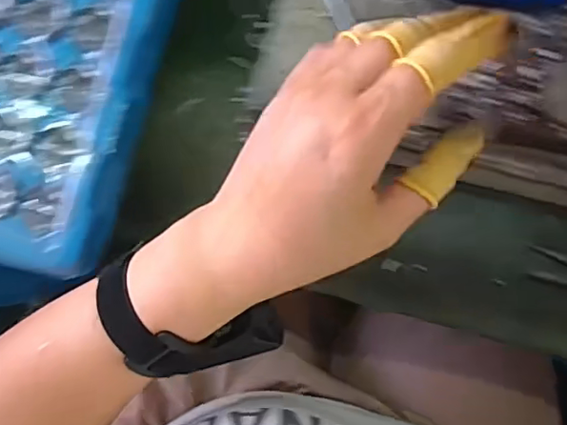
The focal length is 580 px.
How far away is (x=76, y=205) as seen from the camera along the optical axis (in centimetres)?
32.5

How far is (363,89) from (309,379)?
13.54 inches

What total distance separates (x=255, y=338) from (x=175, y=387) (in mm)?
226

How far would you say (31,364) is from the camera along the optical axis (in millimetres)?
275

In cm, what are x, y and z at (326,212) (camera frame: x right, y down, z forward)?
(1.5, 0.1, 23.9)

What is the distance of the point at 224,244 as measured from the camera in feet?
0.828

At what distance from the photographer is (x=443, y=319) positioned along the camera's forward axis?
38.7 centimetres

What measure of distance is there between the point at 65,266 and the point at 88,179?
0.175 feet

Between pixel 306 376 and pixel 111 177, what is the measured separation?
0.891ft

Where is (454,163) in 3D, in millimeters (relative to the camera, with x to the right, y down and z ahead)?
(68, -19, 261)

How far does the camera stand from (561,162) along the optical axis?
344mm

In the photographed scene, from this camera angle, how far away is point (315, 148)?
0.760 feet

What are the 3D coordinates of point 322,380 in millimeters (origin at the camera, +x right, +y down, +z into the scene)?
(32, 153, 522)

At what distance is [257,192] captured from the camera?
0.810ft

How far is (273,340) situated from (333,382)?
232 millimetres

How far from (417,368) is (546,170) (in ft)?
0.863

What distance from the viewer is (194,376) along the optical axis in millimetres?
500

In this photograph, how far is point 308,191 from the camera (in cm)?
23.5
